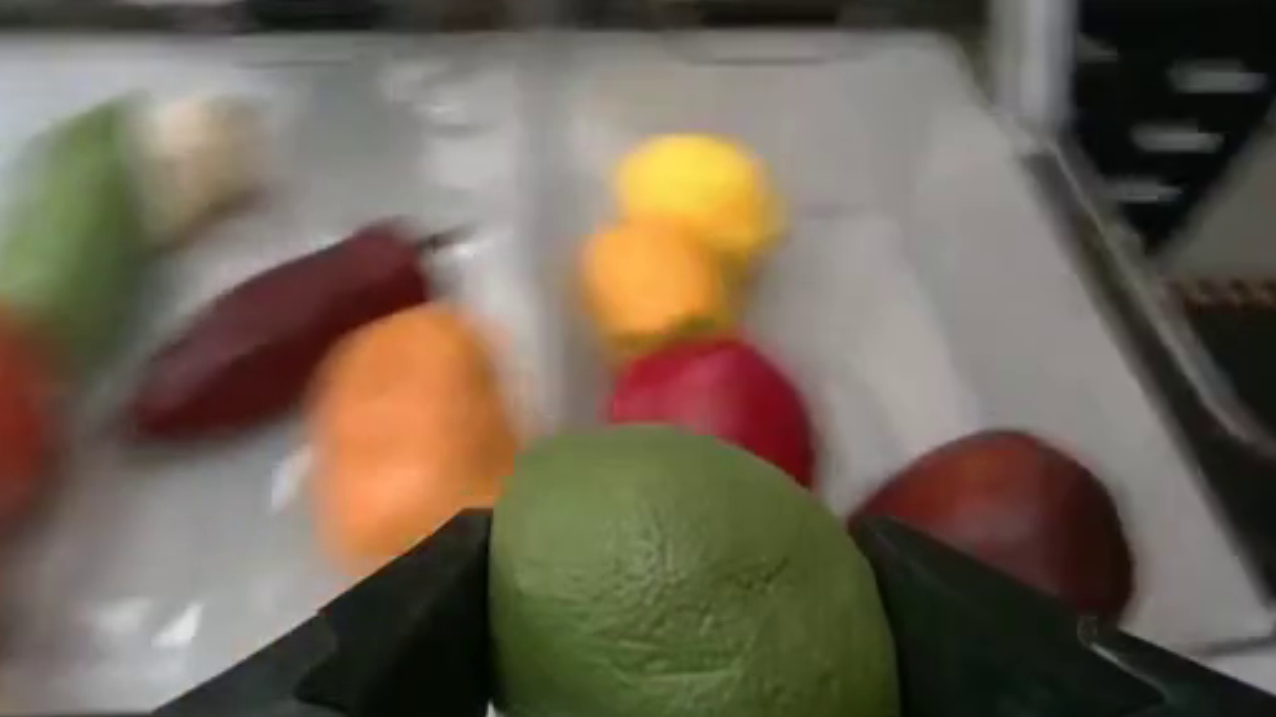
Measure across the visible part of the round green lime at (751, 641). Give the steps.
Actual size: about 4.4 cm
Edge pixels: (492, 641), (892, 641)
Apparent size = 892 - 492 = 400 px
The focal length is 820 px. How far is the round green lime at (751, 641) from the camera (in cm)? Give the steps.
Distance from the camera = focal length * actual size / apparent size = 820 * 4.4 / 400 = 9.0 cm
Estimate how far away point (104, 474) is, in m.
0.281
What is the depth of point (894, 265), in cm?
34.7
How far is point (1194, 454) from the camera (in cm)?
29.0
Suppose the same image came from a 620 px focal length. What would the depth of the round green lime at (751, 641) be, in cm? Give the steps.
Distance from the camera = focal length * actual size / apparent size = 620 * 4.4 / 400 = 6.8 cm
